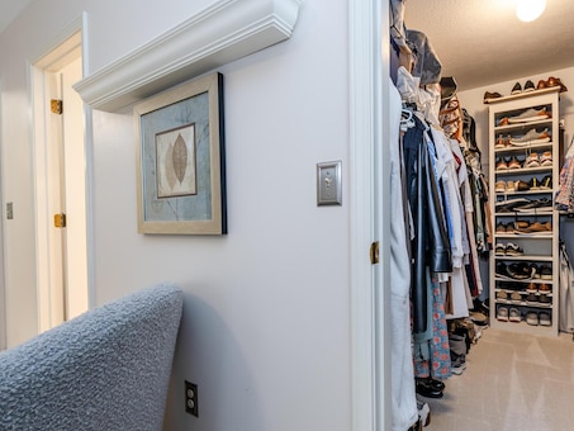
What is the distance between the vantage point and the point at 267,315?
1.03 m

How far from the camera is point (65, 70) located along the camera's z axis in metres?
2.34

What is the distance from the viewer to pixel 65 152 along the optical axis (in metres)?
2.24

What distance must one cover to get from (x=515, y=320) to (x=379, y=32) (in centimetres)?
299

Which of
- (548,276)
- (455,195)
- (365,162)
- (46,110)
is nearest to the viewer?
(365,162)

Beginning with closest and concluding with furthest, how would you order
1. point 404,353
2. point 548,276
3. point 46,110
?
point 404,353 → point 46,110 → point 548,276

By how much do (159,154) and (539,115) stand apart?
3038mm

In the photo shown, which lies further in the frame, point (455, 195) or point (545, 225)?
point (545, 225)

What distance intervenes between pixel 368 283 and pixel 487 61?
2.73 meters

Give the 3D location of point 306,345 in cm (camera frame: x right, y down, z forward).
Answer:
(6, 37, 94)

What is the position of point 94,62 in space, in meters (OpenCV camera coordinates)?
(-0.90, -0.73, 1.72)

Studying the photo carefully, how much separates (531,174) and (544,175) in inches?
4.3

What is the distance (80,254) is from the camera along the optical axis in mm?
2327

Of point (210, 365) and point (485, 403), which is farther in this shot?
point (485, 403)

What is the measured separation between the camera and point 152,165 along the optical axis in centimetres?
140

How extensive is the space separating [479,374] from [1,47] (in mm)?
3906

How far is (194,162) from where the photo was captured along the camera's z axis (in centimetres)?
123

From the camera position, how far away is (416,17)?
2089 millimetres

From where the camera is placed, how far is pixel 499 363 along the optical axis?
212 cm

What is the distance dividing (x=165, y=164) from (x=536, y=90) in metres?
3.05

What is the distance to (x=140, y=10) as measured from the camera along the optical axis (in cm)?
146

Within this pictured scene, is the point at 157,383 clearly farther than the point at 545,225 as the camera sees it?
No

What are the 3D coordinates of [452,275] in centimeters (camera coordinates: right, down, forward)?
(80, 29, 150)
